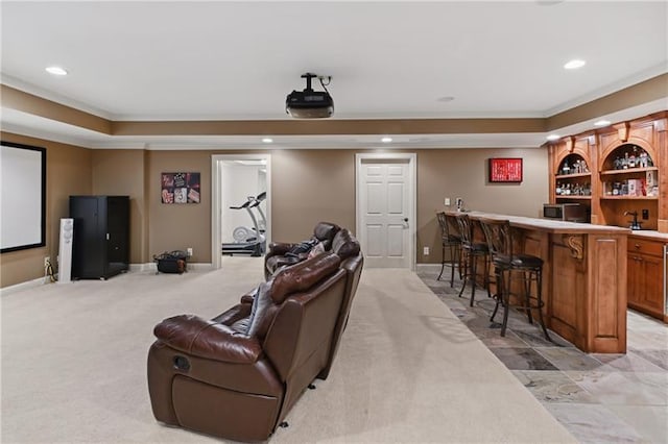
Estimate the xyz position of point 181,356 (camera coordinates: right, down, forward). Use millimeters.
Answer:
(-808, 715, 1933)

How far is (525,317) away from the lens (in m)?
4.00

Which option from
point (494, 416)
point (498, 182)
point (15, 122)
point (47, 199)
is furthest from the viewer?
point (498, 182)

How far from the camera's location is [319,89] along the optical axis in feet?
13.9

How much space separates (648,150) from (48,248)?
8.40 metres

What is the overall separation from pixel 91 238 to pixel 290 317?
18.1ft

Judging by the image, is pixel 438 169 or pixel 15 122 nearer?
pixel 15 122

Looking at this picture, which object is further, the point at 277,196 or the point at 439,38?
the point at 277,196

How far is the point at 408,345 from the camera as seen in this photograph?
3268 millimetres

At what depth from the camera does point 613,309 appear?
305 cm

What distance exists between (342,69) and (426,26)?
42.9 inches

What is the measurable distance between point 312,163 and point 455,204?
275cm

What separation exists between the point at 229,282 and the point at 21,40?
3849mm

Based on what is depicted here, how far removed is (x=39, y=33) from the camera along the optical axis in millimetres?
2840

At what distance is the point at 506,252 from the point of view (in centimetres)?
375

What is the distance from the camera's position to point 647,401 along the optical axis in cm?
234

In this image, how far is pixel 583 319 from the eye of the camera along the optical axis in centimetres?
311

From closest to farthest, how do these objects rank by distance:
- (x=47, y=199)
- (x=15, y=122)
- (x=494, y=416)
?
(x=494, y=416), (x=15, y=122), (x=47, y=199)

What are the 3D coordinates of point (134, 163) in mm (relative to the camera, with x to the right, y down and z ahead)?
(-3605, -1064, 6594)

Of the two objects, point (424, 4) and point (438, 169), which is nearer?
point (424, 4)

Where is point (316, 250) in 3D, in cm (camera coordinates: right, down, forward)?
(-21, 35, 439)

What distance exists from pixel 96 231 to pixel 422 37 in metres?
5.67

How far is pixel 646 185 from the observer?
455 cm
